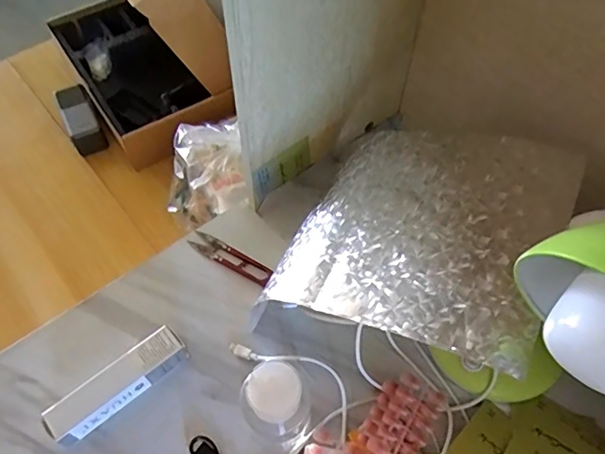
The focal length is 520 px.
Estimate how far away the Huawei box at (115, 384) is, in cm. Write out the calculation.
Endpoints: (48, 434), (181, 339)
Real span ~ 16.0 cm
Span in pixels = sqrt((181 - 48)**2 + (434 - 339)**2) = 163 px
Distance = focal length * real span / span in pixels = 520 * 16.0 / 163 = 51.0 cm
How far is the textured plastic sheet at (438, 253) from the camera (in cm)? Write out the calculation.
Endpoints: (278, 264), (540, 329)
Real span ~ 23.8 cm
Span in pixels = sqrt((540 - 278)**2 + (329 - 264)**2) = 270 px
Distance = focal length * real span / span in pixels = 520 * 23.8 / 270 = 45.8 cm
